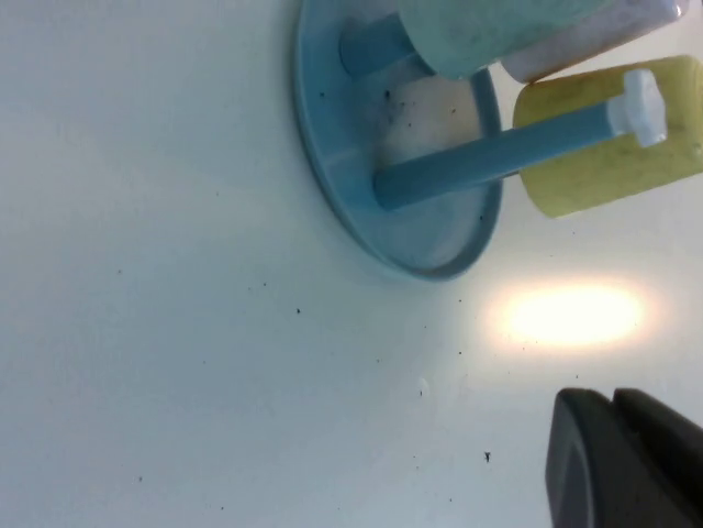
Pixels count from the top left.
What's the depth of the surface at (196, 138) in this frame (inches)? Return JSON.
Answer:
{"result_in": 10.9}
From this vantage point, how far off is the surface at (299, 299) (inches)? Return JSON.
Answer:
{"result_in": 12.1}
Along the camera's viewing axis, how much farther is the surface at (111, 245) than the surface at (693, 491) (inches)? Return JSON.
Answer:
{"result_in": 6.2}
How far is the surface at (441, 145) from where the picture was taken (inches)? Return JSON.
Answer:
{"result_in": 16.0}
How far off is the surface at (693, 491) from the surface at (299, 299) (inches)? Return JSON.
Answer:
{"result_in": 9.1}
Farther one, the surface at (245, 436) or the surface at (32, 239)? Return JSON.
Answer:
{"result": "surface at (245, 436)"}
